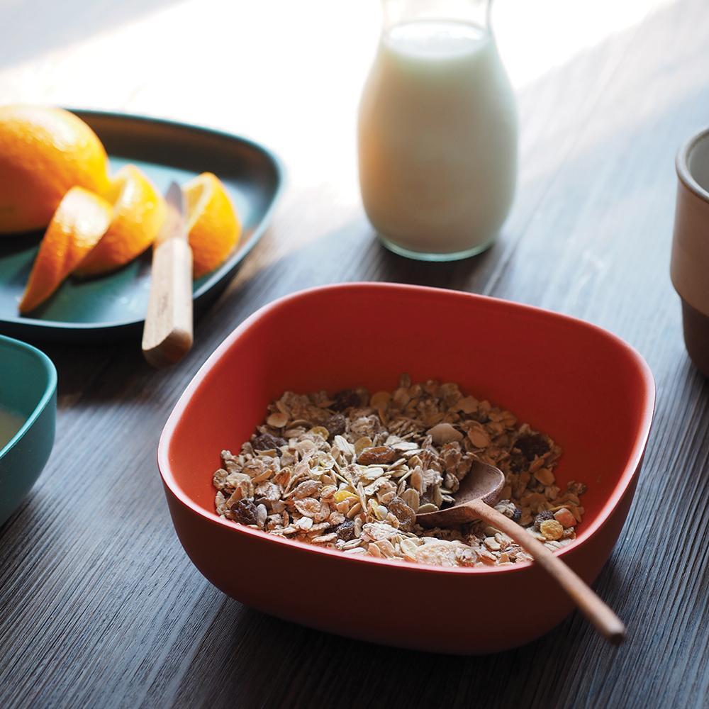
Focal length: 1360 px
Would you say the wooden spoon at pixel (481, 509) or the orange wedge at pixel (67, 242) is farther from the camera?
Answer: the orange wedge
